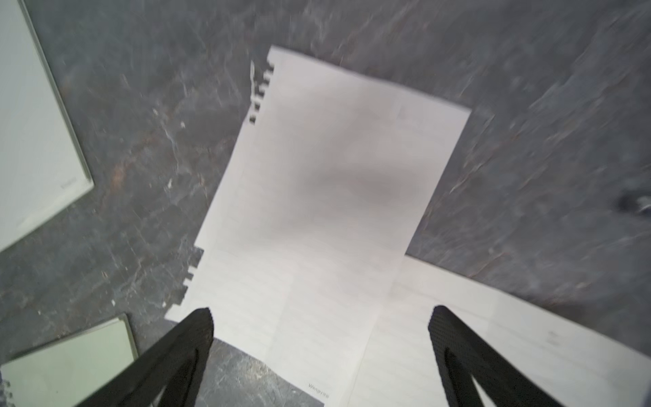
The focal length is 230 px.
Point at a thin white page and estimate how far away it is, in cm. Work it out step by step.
Location: (347, 160)
Edges: (262, 360), (370, 79)
Size in pixels = √((370 − 262)² + (360 − 79)²) = 301 px
True size ≈ 21.6 cm
Depth = focal length × true size ÷ size in pixels = 230 × 21.6 ÷ 301 = 16.5 cm
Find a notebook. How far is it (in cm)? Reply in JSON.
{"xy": [57, 171], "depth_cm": 22.4}
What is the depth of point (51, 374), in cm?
21.3
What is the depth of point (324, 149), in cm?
17.6
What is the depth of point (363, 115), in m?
0.172
